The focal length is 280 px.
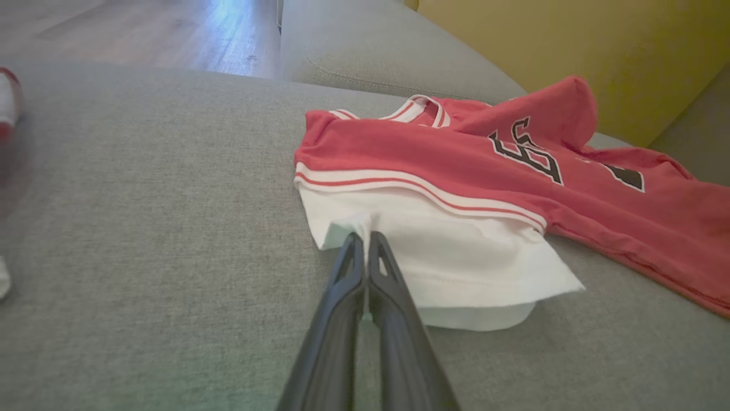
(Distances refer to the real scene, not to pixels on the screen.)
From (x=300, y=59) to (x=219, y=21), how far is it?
61.36 inches

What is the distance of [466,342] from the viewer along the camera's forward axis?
4.98 inches

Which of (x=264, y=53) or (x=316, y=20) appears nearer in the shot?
(x=316, y=20)

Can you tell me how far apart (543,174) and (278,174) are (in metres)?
0.200

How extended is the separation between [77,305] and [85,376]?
2.8 cm

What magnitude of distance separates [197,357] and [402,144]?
6.30 inches

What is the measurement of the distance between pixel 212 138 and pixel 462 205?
16.9 centimetres

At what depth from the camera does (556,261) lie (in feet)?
0.486

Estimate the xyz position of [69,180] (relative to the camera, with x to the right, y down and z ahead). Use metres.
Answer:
(-0.151, -0.020, 0.135)

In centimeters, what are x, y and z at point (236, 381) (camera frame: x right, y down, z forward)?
(-4.6, 5.8, 9.7)

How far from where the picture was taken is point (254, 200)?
0.153 metres

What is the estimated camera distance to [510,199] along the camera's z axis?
0.602 feet

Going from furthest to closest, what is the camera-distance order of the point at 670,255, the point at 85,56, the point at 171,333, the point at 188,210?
the point at 85,56, the point at 670,255, the point at 188,210, the point at 171,333

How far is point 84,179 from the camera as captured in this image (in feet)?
0.450

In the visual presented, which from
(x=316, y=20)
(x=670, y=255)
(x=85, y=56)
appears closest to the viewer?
(x=670, y=255)

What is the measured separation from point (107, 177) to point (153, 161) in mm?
23

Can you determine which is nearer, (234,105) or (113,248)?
(113,248)

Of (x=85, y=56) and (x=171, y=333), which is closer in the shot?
(x=171, y=333)

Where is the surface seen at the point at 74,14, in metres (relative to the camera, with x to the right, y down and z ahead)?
(-1.407, -0.989, 1.230)

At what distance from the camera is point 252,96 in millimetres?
244

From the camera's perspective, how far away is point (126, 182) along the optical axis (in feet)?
0.466

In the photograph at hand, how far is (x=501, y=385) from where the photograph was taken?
0.387 feet

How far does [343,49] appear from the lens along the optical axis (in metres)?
0.509
